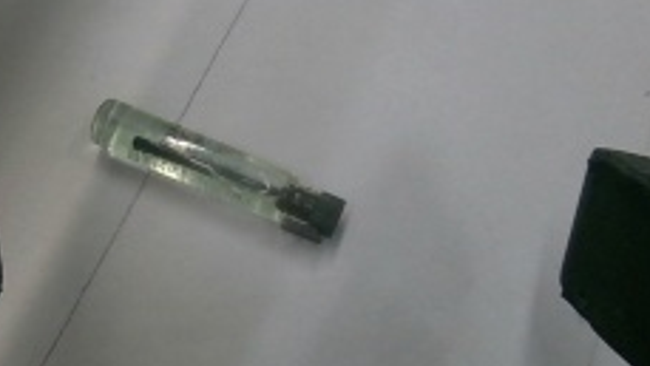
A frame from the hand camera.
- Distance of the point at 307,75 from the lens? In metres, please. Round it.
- approximately 0.14 metres
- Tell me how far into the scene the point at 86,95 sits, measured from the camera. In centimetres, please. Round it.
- approximately 13 centimetres
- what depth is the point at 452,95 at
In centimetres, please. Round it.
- approximately 14 centimetres
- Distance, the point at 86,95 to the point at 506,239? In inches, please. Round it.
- approximately 4 inches
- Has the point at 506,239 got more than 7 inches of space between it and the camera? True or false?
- false
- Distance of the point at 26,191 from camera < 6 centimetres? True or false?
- false
